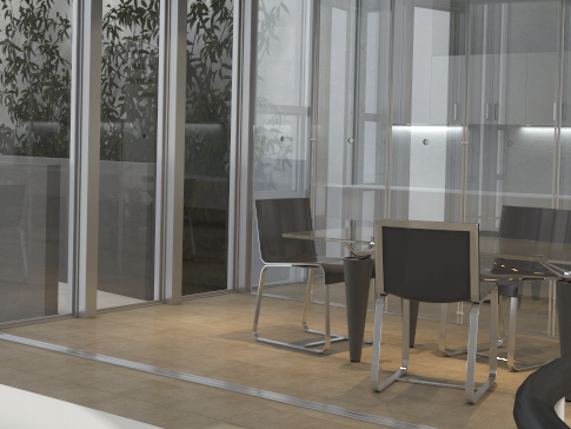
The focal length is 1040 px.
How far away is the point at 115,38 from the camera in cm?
769

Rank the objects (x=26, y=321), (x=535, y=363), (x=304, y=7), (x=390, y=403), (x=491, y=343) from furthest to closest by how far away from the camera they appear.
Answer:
(x=304, y=7), (x=26, y=321), (x=535, y=363), (x=491, y=343), (x=390, y=403)

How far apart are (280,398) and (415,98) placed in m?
3.29

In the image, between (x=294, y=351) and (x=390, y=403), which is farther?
(x=294, y=351)

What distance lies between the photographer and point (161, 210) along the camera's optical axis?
26.9 ft

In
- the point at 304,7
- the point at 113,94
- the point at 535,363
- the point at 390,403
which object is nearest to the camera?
the point at 390,403

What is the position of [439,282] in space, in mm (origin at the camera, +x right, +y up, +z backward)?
(784, -343, -5417)

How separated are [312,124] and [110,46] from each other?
1.79 meters

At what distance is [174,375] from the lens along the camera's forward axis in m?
5.78

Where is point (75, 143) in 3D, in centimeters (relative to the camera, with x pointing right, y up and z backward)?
(-151, 51, -744)

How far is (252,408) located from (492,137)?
3239mm

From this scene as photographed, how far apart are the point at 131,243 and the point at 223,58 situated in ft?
5.97

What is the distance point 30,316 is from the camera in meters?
7.21

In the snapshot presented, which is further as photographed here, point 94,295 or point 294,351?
point 94,295

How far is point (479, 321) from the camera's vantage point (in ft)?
25.1

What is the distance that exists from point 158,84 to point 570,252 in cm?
364

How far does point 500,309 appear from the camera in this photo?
22.7ft

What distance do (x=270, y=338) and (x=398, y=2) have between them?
281 cm

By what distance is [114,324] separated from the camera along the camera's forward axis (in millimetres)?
7281

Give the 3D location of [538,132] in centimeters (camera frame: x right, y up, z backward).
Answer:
(175, 57, -735)

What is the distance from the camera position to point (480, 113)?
24.8ft

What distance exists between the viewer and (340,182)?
27.3 ft

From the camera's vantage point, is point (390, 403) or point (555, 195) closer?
point (390, 403)
